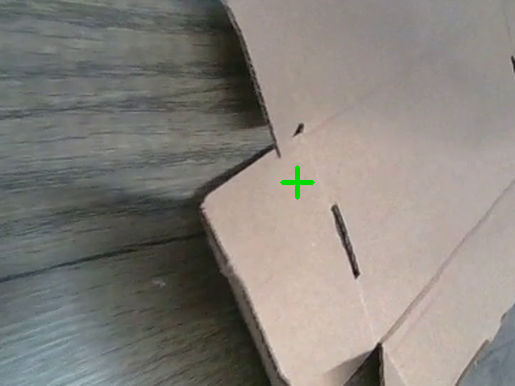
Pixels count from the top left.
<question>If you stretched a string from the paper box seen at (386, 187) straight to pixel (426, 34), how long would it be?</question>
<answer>Around 3.0 inches.</answer>
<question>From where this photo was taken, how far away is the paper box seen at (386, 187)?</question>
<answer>It's roughly 9.1 inches from the lens.</answer>
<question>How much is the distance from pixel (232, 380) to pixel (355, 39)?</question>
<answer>5.3 inches or so.</answer>
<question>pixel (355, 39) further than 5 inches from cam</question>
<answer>Yes.</answer>
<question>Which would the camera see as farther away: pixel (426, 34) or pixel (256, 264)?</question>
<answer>Pixel (426, 34), by depth.</answer>
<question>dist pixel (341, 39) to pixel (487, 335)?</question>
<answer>Estimated: 6.7 inches.</answer>
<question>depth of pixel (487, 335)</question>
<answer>The camera is 11.3 inches from pixel (487, 335).</answer>
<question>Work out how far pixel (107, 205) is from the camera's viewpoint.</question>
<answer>Its depth is about 5.5 inches.</answer>
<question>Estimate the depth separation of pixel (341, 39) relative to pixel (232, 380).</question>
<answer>It's 1.8 inches farther away.</answer>
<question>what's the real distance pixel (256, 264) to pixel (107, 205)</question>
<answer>About 2.2 inches.</answer>
